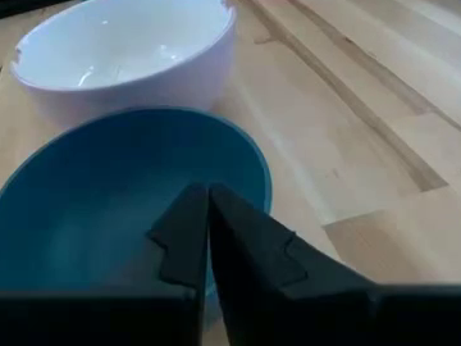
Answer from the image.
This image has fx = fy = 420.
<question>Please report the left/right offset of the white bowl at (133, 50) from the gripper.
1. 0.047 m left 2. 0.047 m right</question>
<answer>1</answer>
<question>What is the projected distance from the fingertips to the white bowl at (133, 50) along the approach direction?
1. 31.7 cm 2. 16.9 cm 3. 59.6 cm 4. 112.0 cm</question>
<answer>1</answer>
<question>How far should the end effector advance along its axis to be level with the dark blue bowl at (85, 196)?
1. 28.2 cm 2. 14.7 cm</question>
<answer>2</answer>
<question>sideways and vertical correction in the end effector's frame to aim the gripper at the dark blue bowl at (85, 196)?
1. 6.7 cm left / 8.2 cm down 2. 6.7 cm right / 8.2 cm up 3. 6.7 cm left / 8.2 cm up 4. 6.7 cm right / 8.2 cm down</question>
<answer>1</answer>
